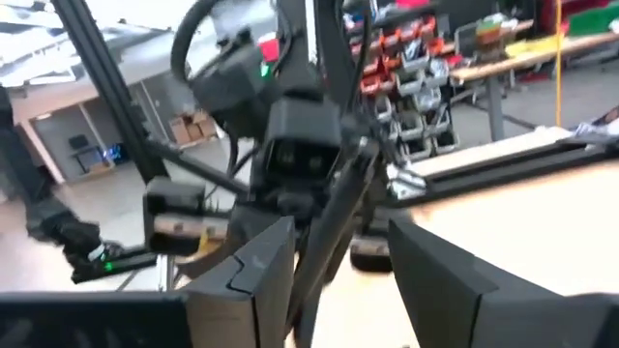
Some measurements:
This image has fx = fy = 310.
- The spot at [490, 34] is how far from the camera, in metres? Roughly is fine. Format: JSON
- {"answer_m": 2.21}
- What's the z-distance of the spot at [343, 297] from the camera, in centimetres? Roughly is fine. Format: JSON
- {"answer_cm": 38}
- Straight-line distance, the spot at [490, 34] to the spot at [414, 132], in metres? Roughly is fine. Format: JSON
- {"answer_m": 0.95}
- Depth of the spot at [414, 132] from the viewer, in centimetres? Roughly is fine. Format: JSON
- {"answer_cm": 206}
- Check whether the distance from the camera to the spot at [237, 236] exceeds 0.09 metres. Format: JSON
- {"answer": true}
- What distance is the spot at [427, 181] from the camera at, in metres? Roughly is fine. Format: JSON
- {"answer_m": 0.53}
